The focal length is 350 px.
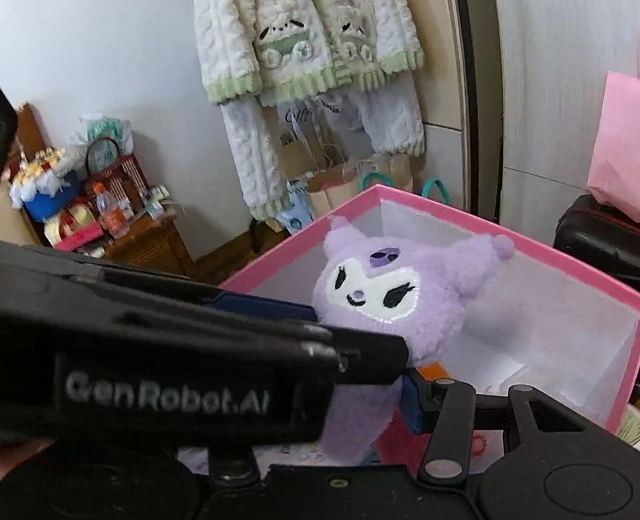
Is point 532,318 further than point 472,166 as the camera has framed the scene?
No

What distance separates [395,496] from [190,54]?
1.43 metres

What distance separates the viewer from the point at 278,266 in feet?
0.73

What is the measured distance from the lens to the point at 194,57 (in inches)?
44.10

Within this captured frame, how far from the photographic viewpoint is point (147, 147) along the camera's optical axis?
1170 millimetres

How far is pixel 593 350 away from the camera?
0.16 m

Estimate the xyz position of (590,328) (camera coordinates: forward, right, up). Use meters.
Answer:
(0.158, 0.156, -0.037)

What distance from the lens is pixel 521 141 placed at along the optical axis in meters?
0.72

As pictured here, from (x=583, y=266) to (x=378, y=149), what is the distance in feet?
3.22

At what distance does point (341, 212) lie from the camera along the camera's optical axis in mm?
246

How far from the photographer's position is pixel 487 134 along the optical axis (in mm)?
963

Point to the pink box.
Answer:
(636, 359)

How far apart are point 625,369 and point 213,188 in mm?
1460

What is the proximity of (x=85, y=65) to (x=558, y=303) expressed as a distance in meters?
1.40

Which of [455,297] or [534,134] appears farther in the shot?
[534,134]

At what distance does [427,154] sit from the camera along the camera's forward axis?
1.09 meters

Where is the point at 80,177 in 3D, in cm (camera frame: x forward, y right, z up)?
(95.8, -79.9, 28.7)

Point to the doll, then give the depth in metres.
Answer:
[380, 301], 0.128 metres

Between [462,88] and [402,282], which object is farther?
[462,88]
